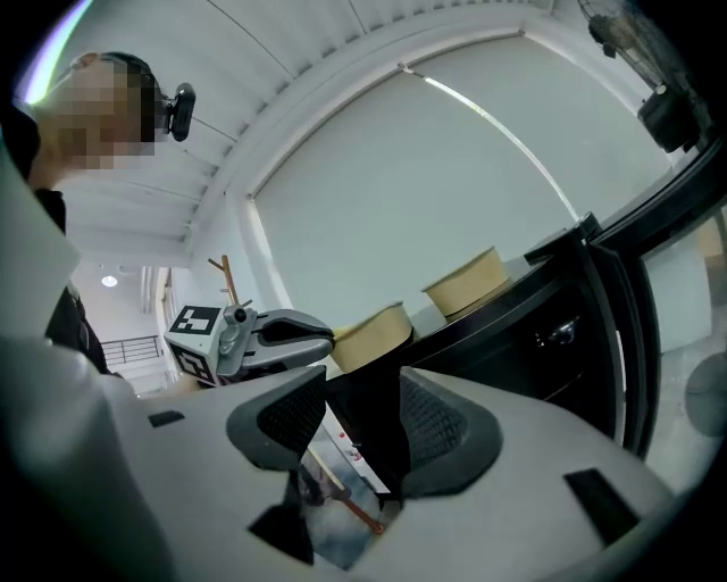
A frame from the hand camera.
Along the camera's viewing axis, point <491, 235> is 69.4 cm out.
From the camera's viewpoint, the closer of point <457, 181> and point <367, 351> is point <367, 351>.
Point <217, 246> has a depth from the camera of 123.1 cm.
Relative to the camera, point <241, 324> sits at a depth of 18.5 cm.
